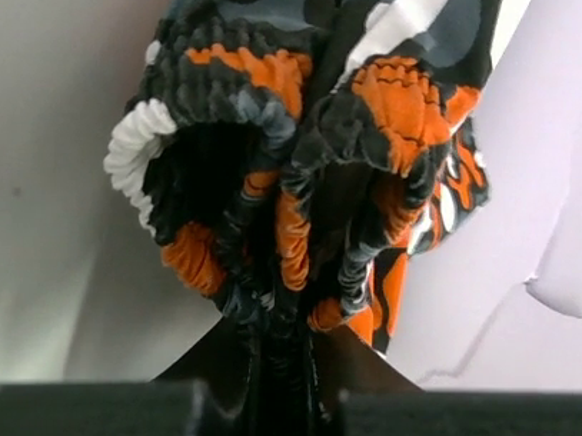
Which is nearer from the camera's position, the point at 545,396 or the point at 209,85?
the point at 545,396

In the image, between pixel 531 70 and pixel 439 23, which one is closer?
pixel 439 23

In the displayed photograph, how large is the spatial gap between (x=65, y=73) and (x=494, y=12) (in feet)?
0.256

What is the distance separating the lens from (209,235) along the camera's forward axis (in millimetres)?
99

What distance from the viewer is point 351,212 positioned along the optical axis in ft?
0.313

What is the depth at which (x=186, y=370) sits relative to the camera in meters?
0.087

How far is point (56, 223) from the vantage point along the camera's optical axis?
123mm

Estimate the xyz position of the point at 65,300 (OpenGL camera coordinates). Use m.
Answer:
(-0.055, -0.020, -0.136)

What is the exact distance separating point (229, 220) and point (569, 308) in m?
0.773

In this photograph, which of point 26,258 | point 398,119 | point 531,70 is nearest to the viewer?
point 398,119

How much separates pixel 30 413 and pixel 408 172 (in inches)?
2.22

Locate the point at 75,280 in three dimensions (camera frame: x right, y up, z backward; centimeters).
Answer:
(-5.3, -1.5, -13.6)

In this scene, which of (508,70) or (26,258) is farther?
(508,70)

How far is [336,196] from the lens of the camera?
94mm

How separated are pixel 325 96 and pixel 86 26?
0.056 metres

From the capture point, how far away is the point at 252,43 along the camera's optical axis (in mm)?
83

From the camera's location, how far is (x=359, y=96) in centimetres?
7.8

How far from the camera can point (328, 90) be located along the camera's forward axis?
0.082 metres

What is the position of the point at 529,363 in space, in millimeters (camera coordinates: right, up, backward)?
(323, -200, -781)

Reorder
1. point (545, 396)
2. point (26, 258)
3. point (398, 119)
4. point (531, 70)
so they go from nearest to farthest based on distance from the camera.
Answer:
point (545, 396), point (398, 119), point (26, 258), point (531, 70)

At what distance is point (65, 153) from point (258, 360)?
6.0 centimetres

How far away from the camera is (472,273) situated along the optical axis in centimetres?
80.2

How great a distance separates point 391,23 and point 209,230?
0.147 feet
